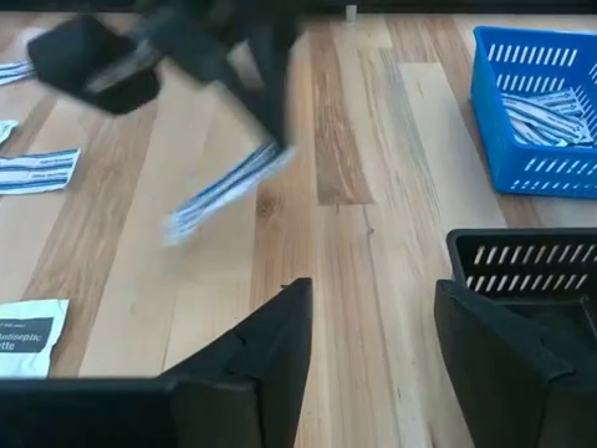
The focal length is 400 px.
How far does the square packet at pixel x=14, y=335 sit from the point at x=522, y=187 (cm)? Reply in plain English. Roughly 32.8 cm in a straight line.
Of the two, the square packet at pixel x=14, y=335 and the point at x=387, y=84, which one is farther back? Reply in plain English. Looks like the point at x=387, y=84.
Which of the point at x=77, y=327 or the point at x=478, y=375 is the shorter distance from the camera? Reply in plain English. Going with the point at x=478, y=375.
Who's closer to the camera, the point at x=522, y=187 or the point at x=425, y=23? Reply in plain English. Should be the point at x=522, y=187.
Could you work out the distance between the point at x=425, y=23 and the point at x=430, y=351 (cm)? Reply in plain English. ~37.9 cm
